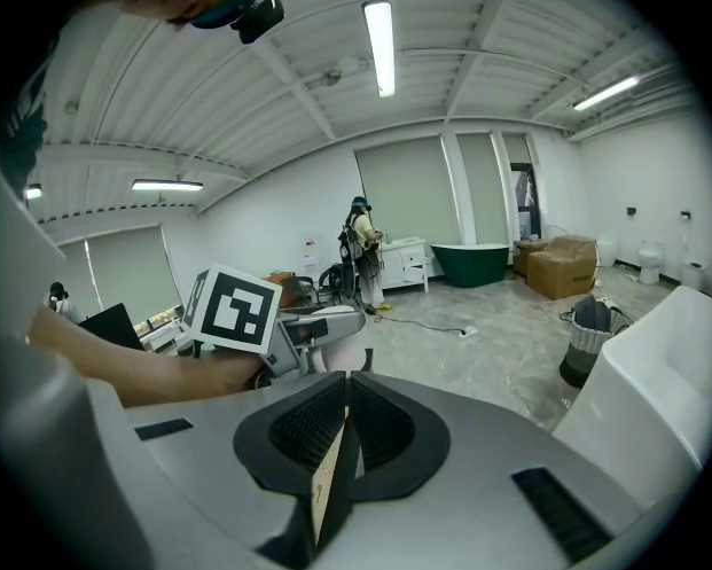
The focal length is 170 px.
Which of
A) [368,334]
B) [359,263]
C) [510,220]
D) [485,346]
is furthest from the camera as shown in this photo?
[510,220]

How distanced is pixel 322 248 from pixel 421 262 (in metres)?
1.715

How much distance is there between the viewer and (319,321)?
0.632 ft

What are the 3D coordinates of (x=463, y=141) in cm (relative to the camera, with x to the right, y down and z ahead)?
(185.2, -244.8, 218.0)

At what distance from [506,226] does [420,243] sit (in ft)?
6.134

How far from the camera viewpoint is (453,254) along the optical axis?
217.0 cm

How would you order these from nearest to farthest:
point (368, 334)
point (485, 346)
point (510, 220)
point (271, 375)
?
point (271, 375) < point (485, 346) < point (368, 334) < point (510, 220)

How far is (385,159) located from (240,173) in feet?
8.572

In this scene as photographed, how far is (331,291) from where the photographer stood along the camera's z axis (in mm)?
2364

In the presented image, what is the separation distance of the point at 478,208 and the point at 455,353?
8.564 feet

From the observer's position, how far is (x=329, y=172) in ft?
8.813

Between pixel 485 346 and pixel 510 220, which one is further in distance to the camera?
pixel 510 220

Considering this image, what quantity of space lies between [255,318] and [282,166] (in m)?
3.658

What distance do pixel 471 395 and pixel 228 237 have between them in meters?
4.632

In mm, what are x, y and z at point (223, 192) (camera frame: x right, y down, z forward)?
(-2809, -1970, 2863)

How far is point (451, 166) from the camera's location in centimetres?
234.2

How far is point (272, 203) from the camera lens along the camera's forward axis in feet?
9.679

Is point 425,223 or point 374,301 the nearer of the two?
point 374,301

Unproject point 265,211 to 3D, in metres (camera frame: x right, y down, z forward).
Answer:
(-1.770, -1.439, 3.014)

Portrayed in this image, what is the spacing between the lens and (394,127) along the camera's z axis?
7.522ft

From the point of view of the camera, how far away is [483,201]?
2426 millimetres

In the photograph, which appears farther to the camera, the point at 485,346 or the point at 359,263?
the point at 359,263

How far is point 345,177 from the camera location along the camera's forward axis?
8.801 feet
